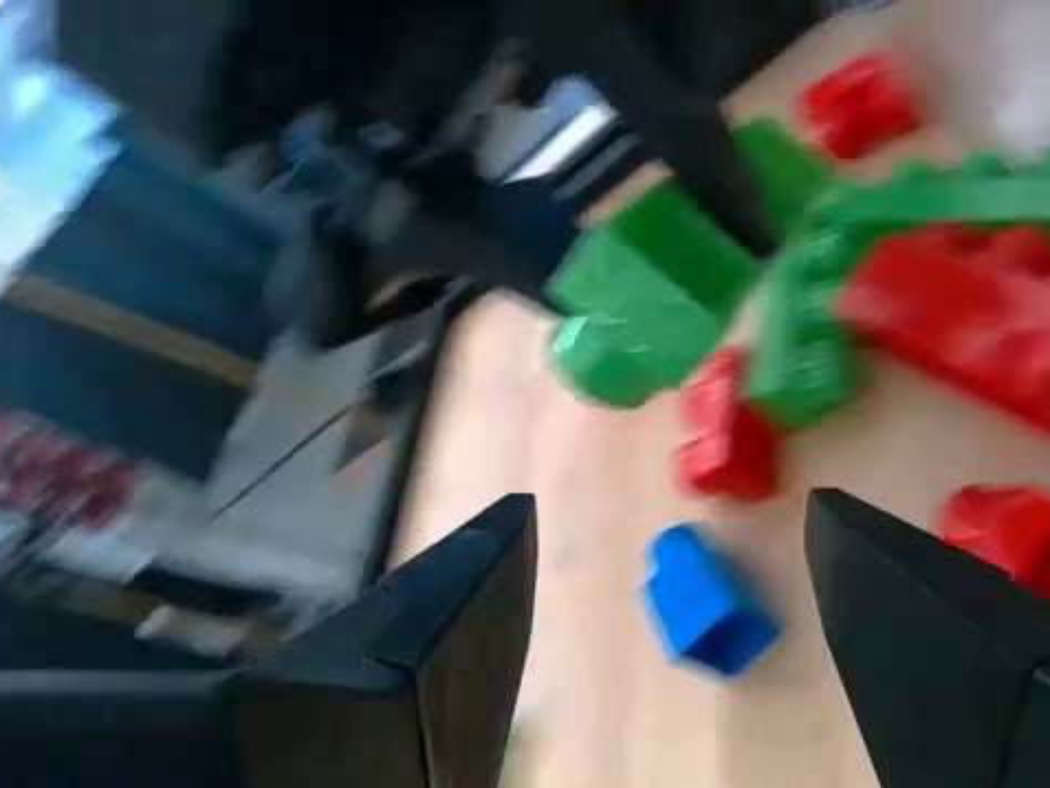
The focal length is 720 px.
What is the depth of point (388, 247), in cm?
18.3
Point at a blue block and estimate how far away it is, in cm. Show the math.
Pixel: (703, 599)
Endpoints: (654, 545), (743, 665)
Size in the image = √((743 - 654)² + (665 - 545)²) = 149 px
Actual size ≈ 5.9 cm
Depth = focal length × actual size / size in the image = 720 × 5.9 / 149 = 28.5 cm
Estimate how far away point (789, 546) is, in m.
0.29
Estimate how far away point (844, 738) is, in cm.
23.3
